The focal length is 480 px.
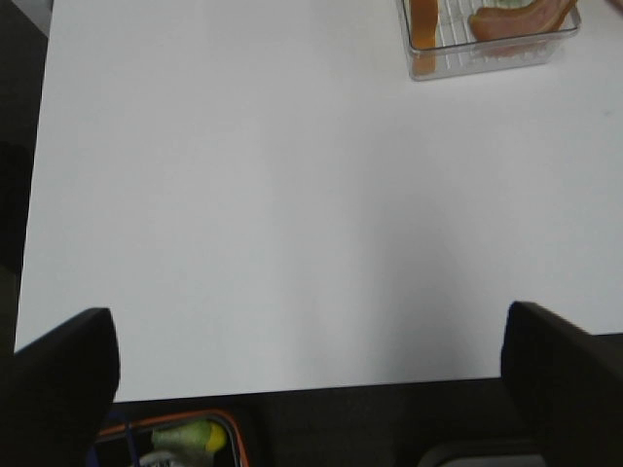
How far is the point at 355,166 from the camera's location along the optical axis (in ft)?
1.34

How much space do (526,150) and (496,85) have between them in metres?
0.07

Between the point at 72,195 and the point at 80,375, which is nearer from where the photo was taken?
the point at 80,375

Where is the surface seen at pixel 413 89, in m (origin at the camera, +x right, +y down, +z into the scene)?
(0.091, -0.109, 0.425)

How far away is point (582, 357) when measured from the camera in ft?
0.30

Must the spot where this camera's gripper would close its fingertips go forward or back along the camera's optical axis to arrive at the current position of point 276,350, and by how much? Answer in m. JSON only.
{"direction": "forward", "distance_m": 0.249}

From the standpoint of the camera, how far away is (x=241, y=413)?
29.56 inches

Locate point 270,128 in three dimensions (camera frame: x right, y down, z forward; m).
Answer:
(-0.035, -0.074, 0.427)

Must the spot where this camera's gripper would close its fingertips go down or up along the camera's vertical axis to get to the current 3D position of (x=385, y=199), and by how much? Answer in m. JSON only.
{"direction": "up", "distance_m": 0.042}

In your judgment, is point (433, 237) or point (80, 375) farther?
point (433, 237)

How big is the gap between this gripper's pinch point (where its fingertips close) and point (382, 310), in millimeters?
259

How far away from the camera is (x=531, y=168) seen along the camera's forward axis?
0.39m

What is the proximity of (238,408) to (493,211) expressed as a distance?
0.54m

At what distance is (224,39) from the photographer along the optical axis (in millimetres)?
461

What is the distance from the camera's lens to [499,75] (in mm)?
421

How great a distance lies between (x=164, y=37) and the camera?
468 mm

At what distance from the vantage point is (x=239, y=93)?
0.44m

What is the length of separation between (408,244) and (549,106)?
6.66 inches

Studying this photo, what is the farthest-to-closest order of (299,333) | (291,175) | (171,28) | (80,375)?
(171,28) → (291,175) → (299,333) → (80,375)

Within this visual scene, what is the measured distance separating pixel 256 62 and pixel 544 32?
0.24 meters

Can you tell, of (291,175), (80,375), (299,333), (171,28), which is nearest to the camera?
(80,375)

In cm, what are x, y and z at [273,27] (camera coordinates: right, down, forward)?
(-3.5, -17.6, 45.9)

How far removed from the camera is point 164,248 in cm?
40.4

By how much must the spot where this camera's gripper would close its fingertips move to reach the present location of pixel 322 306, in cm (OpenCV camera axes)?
(1.0, 4.3, 25.5)

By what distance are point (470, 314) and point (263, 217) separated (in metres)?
0.18

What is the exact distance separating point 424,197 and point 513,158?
8.0 cm

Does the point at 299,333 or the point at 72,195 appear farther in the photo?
the point at 72,195
